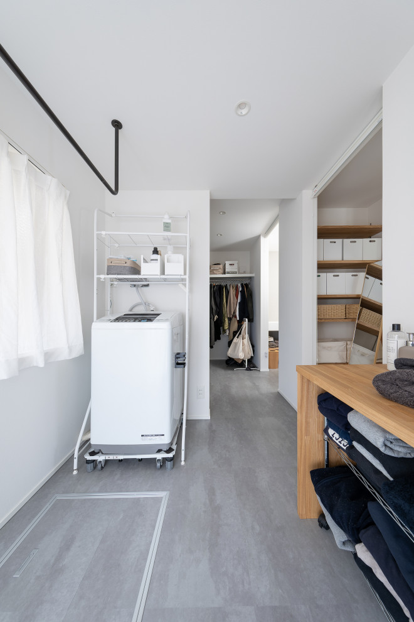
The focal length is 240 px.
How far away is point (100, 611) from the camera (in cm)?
85

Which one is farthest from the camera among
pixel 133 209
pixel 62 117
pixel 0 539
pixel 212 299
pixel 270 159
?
pixel 212 299

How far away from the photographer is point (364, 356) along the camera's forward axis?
2.43 meters

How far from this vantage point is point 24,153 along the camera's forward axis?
1326mm

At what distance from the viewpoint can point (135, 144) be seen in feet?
5.65

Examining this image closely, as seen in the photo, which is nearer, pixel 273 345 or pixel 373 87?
pixel 373 87

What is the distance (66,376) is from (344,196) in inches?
128

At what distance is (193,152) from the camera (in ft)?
5.96

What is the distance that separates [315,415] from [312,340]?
4.36 ft

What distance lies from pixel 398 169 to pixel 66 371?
226 cm

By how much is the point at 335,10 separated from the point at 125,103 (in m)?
1.05

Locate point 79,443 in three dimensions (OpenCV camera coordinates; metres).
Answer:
(-0.87, 0.90, 1.67)

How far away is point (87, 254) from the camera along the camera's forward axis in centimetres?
201

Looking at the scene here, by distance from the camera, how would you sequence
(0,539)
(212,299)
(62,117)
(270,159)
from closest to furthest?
(0,539) → (62,117) → (270,159) → (212,299)

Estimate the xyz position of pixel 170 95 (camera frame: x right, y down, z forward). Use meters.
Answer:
(-0.19, -1.16, 1.32)

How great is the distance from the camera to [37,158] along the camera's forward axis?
1454mm

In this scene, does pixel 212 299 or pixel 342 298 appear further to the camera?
pixel 212 299

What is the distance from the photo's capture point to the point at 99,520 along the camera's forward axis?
1.23 m

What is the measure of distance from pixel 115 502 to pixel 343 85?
2528 millimetres

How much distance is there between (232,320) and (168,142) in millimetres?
3468

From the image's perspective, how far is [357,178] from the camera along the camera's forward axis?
7.72ft

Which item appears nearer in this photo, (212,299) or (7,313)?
(7,313)

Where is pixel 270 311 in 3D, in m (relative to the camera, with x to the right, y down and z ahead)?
(1.41, 0.01, 5.41)
